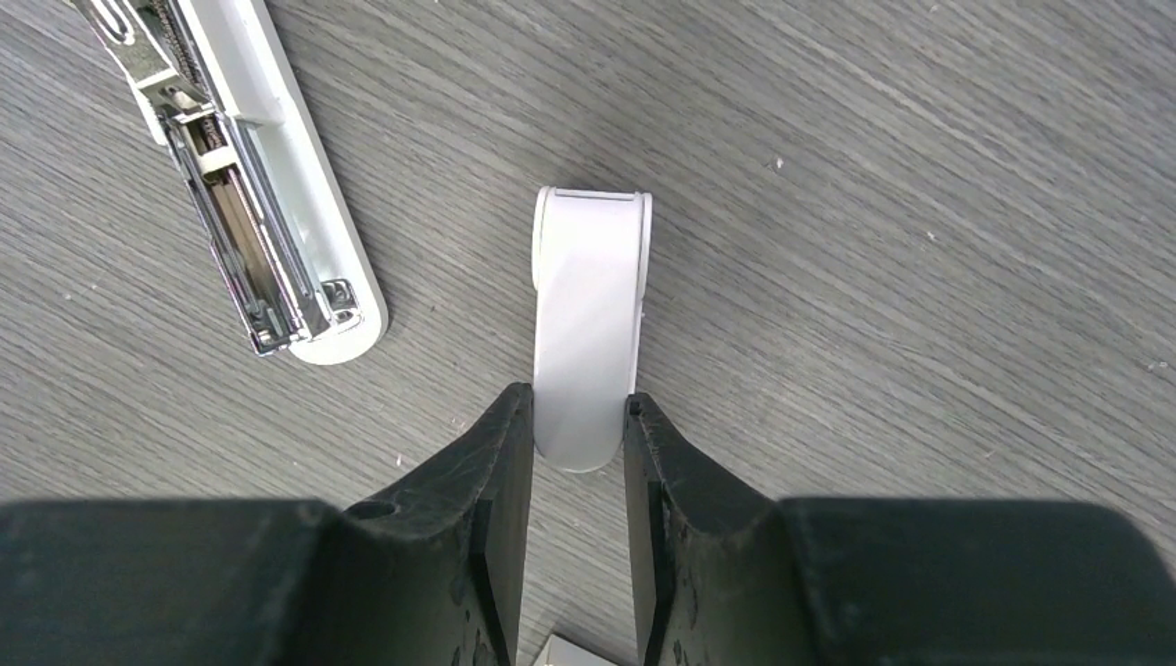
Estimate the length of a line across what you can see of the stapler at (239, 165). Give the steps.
Real size ≈ 3.3 cm
Edges: (190, 191), (313, 126)
Apparent size = √((313 - 190)² + (191 - 126)²) = 139 px
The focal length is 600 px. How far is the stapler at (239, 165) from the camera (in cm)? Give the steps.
Distance = focal length × real size / apparent size = 600 × 3.3 / 139 = 14.2 cm
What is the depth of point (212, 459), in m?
0.185
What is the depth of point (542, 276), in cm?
14.0
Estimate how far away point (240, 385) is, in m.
0.179
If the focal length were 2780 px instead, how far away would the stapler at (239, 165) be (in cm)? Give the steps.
Distance = focal length × real size / apparent size = 2780 × 3.3 / 139 = 66.0 cm
